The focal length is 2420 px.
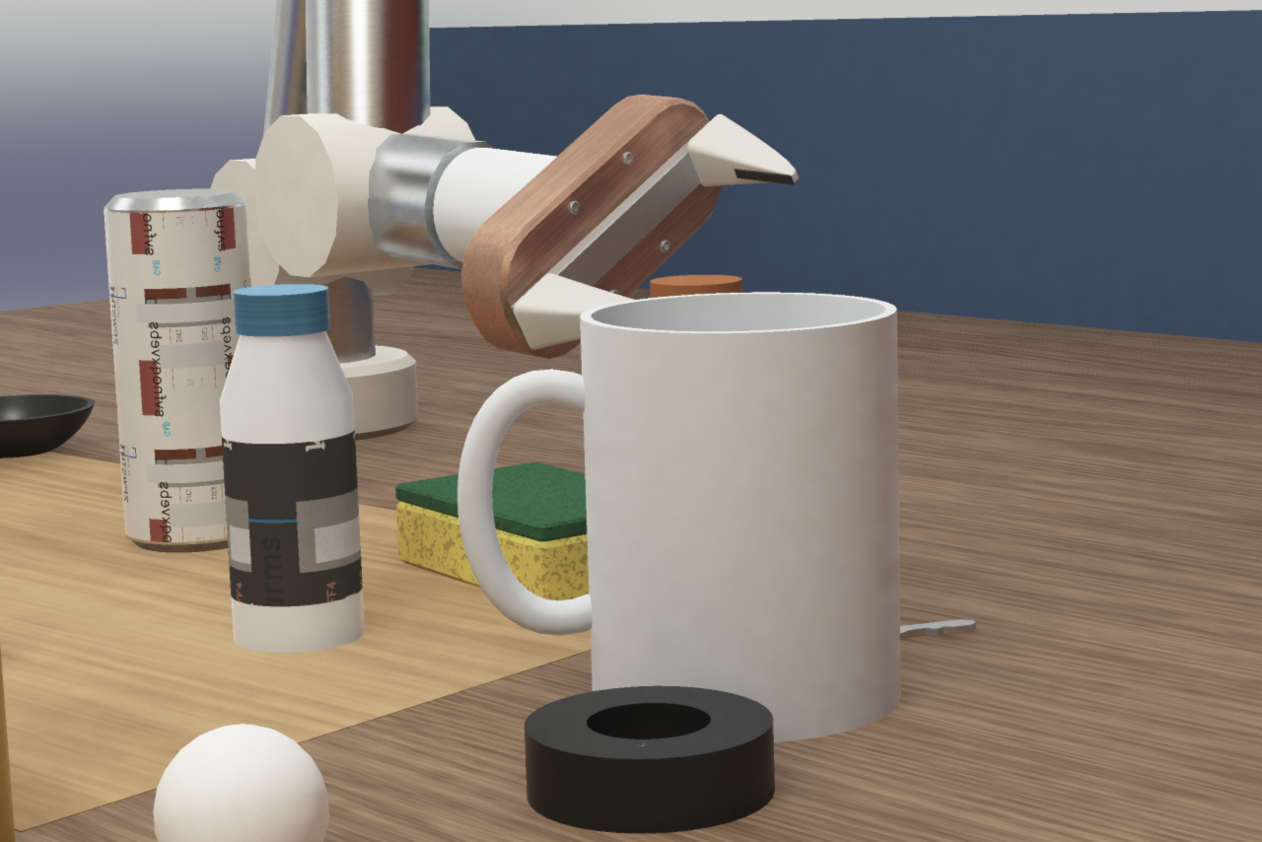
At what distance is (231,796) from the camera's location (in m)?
0.536

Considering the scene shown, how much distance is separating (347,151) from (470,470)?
382 mm

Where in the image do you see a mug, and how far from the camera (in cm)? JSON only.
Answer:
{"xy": [725, 502], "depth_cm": 65.0}

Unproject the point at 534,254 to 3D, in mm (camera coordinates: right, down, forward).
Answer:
(-37, -64, 938)

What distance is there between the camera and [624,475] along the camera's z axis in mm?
663

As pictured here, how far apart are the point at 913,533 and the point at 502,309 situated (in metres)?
0.180

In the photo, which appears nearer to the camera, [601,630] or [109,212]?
[601,630]

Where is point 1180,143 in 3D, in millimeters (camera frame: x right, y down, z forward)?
(317, -160, 1394)

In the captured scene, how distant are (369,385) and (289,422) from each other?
38.8cm

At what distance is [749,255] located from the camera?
164.9 cm

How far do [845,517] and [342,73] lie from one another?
46.9 cm

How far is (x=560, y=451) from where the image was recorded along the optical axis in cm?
110.4

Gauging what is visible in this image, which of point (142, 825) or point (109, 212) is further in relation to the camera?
point (109, 212)

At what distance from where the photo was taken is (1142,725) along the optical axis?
2.188 feet

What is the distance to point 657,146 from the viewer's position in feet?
3.203

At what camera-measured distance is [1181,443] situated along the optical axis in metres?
1.078

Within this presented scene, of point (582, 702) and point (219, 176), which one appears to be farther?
point (219, 176)

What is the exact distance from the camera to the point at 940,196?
1524 mm
